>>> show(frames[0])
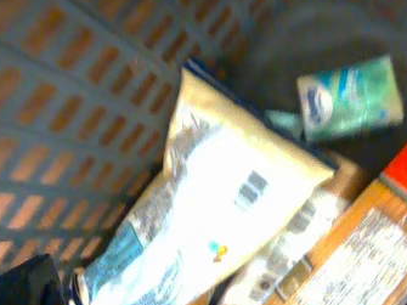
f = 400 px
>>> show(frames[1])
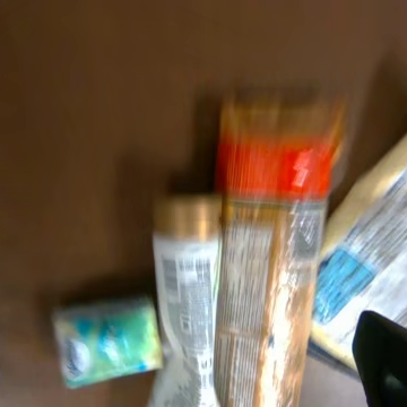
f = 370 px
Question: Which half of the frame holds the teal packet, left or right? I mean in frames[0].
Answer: right

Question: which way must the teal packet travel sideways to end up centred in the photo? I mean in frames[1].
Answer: right

